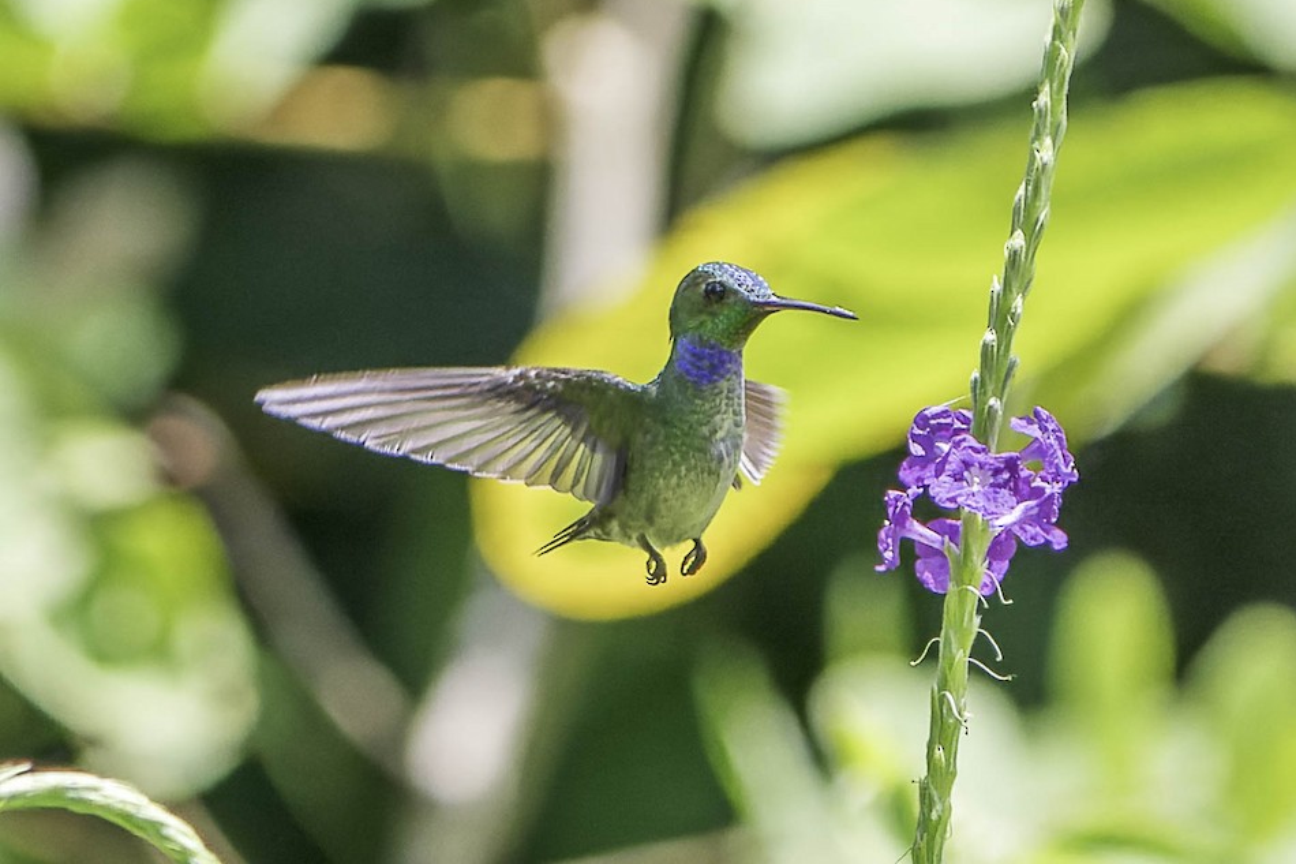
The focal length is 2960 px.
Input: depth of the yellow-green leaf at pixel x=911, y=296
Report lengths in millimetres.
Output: It's about 539 mm away.
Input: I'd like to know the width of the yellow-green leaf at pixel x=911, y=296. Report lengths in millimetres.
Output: Looks like 50 mm.
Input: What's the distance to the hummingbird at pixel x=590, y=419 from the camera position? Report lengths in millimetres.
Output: Its depth is about 419 mm.
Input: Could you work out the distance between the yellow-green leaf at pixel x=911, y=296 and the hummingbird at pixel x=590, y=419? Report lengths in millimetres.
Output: Approximately 131 mm.
